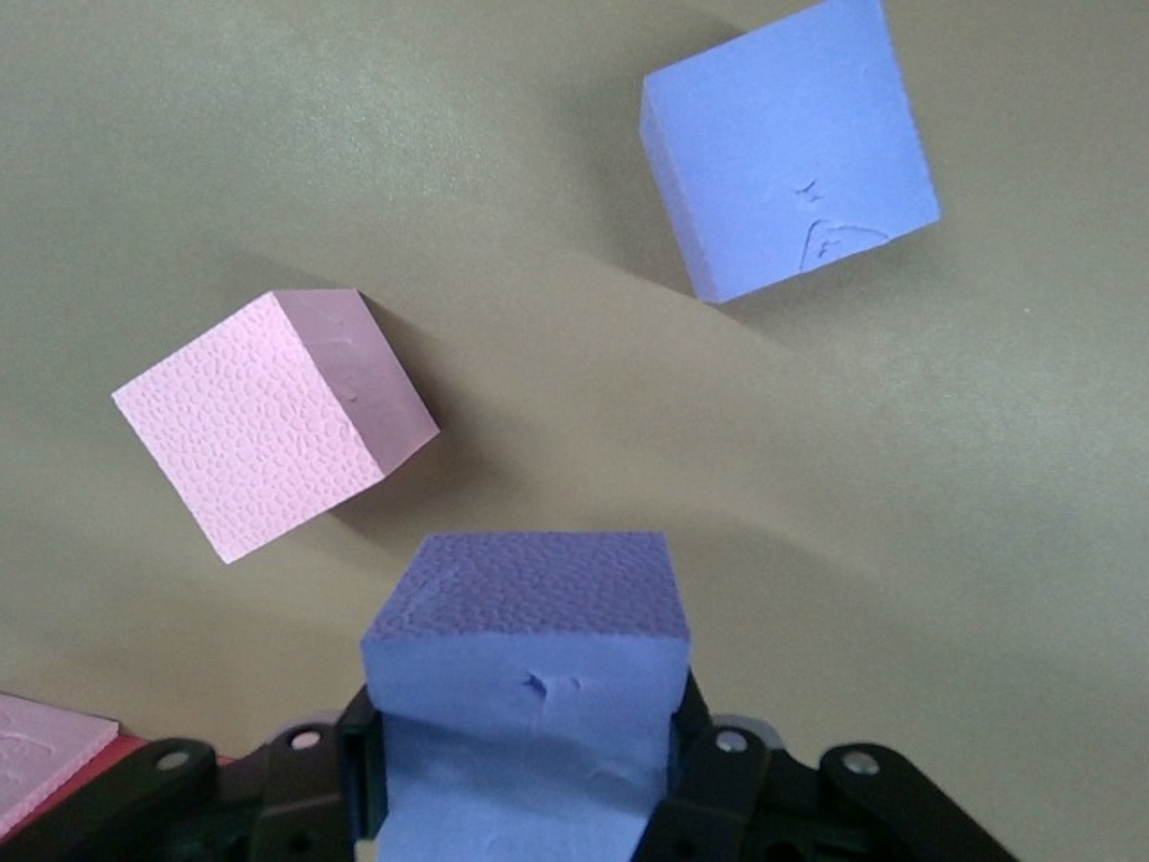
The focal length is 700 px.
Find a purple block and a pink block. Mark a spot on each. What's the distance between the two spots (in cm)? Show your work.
Purple block: at (525, 694), depth ≈ 12.4 cm
Pink block: at (268, 421), depth ≈ 19.8 cm
Difference in the image plane ≈ 9.4 cm
Depth difference = 19.8 − 12.4 = 7.4 cm
Total distance = √(difference in the image plane² + depth difference²) = √(9.4² + 7.4²) = 12.0 cm
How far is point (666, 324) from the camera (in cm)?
24.6
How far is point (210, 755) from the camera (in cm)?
11.1
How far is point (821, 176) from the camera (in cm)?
17.7
